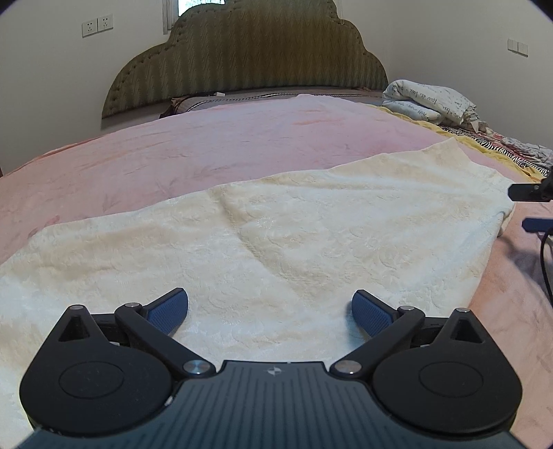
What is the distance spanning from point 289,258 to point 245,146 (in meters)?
0.270

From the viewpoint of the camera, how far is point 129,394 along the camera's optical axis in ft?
0.152

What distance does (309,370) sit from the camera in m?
0.061

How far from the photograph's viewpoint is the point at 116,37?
917mm

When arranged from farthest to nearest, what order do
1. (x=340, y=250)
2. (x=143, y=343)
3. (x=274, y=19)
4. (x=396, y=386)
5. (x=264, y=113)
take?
(x=274, y=19), (x=264, y=113), (x=340, y=250), (x=143, y=343), (x=396, y=386)

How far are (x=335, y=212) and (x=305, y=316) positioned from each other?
0.375 ft

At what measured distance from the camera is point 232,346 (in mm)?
127

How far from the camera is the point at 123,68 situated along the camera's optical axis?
1.023m

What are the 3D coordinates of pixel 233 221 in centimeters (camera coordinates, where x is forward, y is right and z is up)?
(21.6, -3.3, 1.0)

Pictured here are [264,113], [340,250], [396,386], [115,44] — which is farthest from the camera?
[115,44]

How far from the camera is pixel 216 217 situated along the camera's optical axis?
0.721 ft

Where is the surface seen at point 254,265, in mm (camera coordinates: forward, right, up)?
(179, -13, -23)

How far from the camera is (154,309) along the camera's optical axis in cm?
10.6

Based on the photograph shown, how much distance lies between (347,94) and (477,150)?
1.304 metres

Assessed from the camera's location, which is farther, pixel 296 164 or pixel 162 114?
pixel 162 114

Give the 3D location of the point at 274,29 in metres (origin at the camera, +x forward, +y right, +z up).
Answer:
(1.283, 0.009, 1.308)

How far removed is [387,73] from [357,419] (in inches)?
104.00

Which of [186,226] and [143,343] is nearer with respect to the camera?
[143,343]

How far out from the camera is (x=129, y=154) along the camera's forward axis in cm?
40.3

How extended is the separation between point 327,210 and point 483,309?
162 mm

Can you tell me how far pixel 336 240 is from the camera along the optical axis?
202mm

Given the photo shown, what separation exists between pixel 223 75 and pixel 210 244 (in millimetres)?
1498
